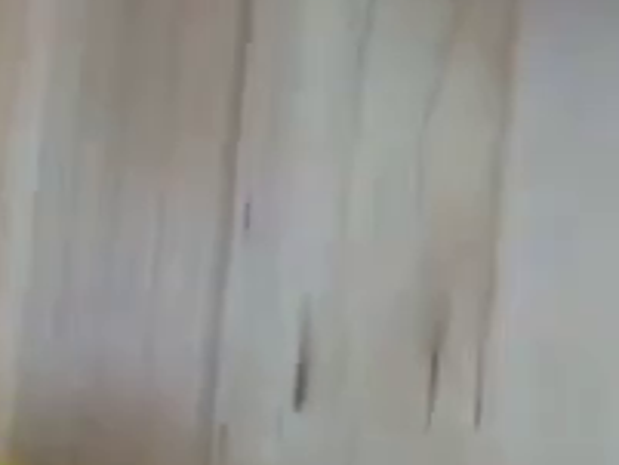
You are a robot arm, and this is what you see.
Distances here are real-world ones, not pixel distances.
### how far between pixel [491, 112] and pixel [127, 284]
7.8 cm

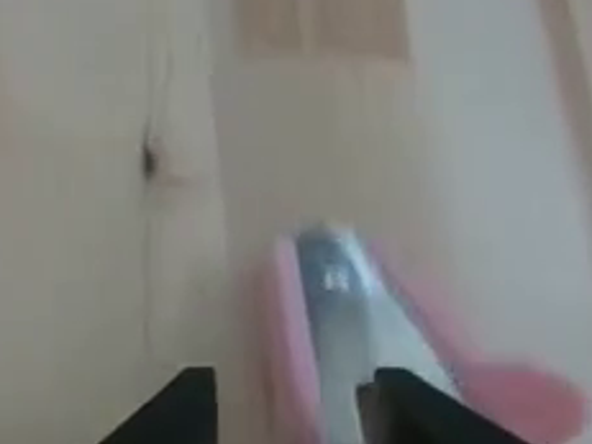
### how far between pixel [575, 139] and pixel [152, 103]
9.0 cm

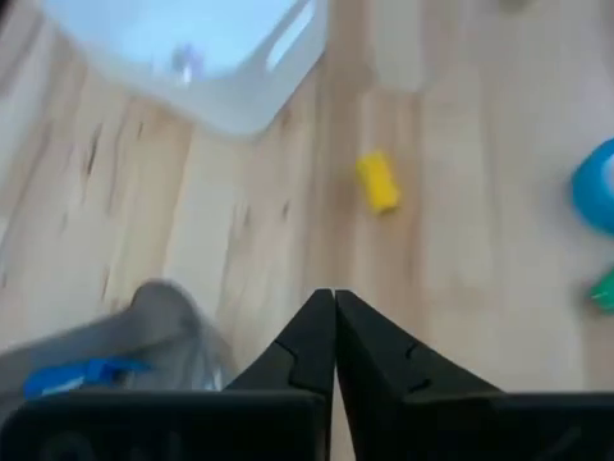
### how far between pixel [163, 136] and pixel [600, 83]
33.2 cm

